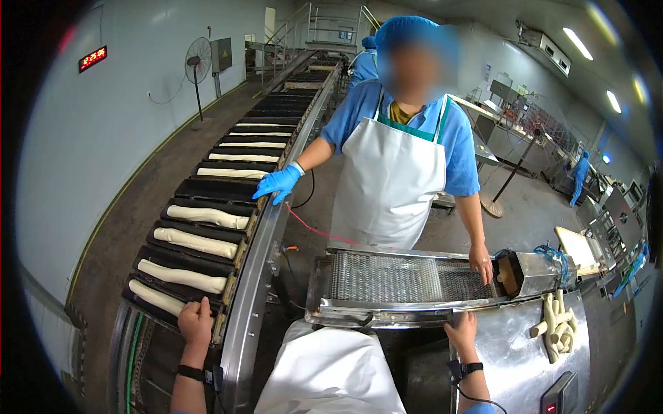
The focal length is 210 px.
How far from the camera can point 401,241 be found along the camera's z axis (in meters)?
0.862

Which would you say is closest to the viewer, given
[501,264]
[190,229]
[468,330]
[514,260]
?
[468,330]

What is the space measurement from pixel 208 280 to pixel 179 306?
118 mm

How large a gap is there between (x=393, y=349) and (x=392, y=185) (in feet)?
3.775

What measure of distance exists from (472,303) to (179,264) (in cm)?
95.4

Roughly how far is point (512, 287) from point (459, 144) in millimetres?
586

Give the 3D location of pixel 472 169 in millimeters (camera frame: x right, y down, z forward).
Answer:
(426, -148, 575)

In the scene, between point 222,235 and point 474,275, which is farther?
point 474,275

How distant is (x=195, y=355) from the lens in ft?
0.949

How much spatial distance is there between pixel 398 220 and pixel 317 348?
0.502 m

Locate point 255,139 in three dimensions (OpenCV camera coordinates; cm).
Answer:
(-40.7, -36.8, 92.1)

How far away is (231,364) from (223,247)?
32.9cm

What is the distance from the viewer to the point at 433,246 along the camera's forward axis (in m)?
1.833

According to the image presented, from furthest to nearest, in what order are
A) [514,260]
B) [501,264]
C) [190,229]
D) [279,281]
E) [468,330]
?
[279,281], [501,264], [514,260], [190,229], [468,330]

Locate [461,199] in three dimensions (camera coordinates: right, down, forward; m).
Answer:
(0.420, -0.055, 0.648)

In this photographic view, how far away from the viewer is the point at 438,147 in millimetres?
557

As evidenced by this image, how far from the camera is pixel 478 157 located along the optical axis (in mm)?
1481

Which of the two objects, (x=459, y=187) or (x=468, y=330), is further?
(x=459, y=187)

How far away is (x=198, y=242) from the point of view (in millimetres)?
540

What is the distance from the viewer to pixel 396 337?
1.248 meters

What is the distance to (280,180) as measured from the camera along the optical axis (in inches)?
26.81

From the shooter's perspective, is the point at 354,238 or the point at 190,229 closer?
the point at 190,229

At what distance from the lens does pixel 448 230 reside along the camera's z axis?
5.607 feet
